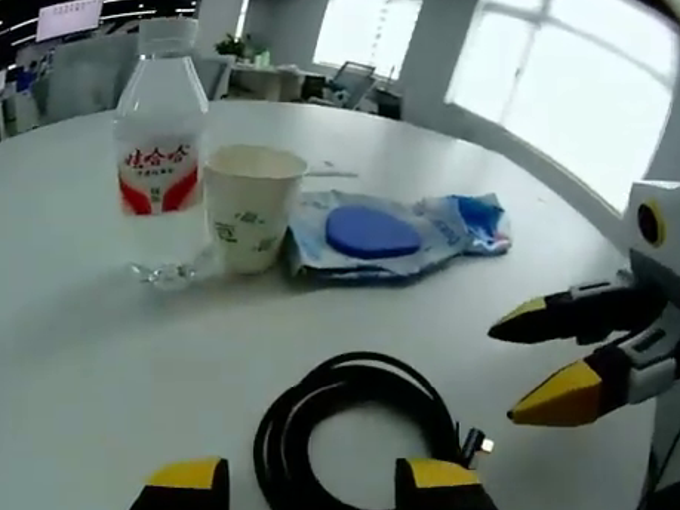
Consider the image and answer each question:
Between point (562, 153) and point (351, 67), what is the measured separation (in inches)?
76.41

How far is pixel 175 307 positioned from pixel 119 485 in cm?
12.3

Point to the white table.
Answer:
(0, 352)

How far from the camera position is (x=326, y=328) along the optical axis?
204 mm

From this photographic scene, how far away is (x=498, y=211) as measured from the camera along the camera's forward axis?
1.414 feet

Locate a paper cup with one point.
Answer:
[254, 205]

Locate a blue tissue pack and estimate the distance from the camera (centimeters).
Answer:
[482,218], 40.6 centimeters

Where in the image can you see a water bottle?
[159,159]

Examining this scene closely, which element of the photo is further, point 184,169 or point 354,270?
point 354,270

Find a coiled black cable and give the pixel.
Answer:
[363,371]

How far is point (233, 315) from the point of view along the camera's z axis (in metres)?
0.20

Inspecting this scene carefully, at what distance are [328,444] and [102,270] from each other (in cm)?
21.7

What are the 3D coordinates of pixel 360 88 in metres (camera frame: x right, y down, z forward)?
(0.184, -1.450, 2.436)

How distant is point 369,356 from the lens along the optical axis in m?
0.18

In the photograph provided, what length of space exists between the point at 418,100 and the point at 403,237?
3030 millimetres

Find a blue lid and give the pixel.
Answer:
[371, 234]

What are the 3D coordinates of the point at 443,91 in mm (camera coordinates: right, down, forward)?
(957, -1570, 2550)

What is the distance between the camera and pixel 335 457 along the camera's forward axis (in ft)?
0.45

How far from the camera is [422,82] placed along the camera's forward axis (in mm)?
2708

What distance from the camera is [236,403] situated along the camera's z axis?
0.15m

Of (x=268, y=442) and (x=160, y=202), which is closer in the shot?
(x=268, y=442)

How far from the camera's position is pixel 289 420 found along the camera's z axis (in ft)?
0.47

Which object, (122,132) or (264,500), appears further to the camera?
(122,132)
